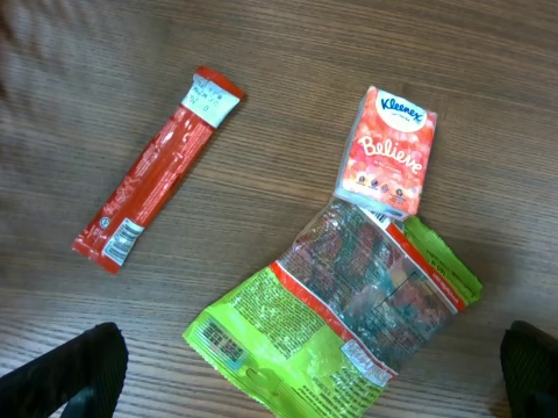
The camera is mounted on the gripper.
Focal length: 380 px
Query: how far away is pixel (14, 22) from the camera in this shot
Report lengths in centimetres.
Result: Depth: 25.6 centimeters.
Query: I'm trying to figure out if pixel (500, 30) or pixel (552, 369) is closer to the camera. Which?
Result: It looks like pixel (552, 369) is nearer.
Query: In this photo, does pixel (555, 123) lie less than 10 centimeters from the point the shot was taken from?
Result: No.
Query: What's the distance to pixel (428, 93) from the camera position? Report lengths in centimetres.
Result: I'd say 26.5 centimeters.
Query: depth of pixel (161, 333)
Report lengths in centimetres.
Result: About 28.0 centimeters.
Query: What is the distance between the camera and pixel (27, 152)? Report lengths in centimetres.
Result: Close to 26.4 centimeters.
